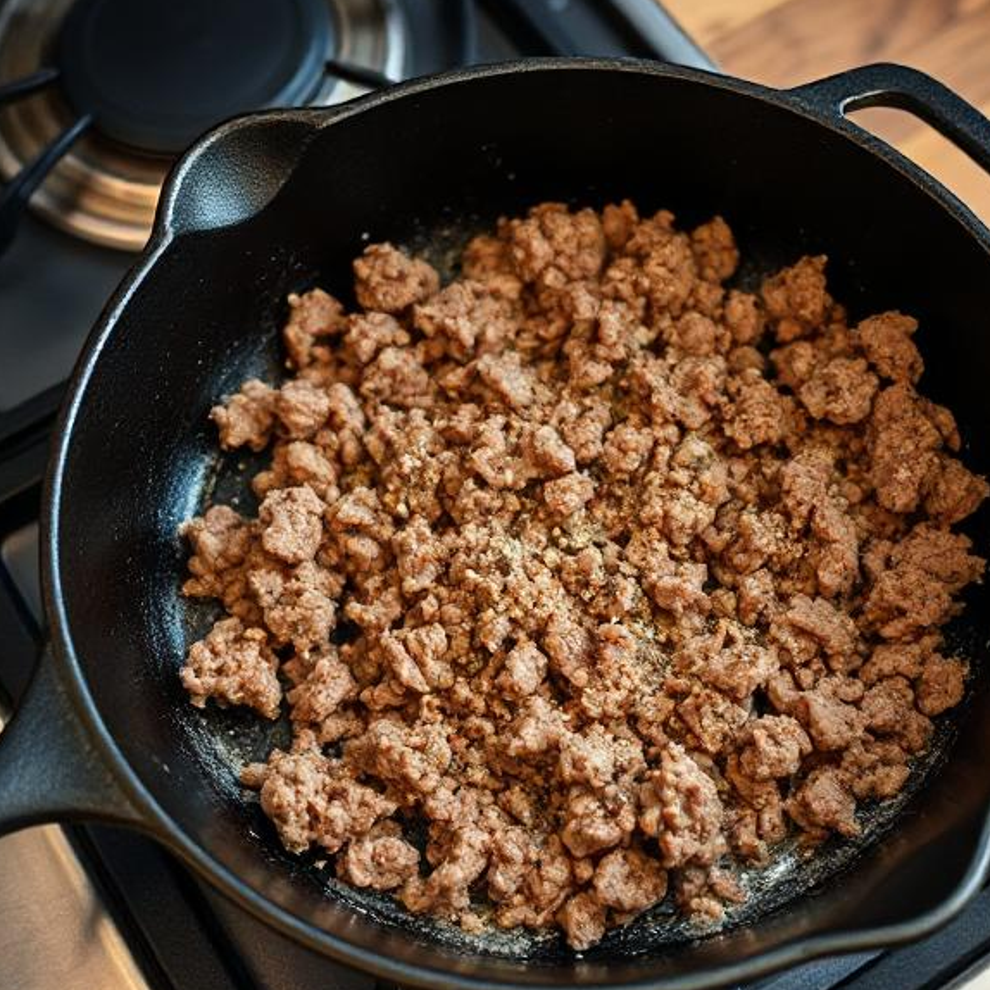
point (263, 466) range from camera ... 52.7 centimeters
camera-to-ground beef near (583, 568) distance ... 49.0 centimeters
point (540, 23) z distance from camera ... 54.5 centimeters
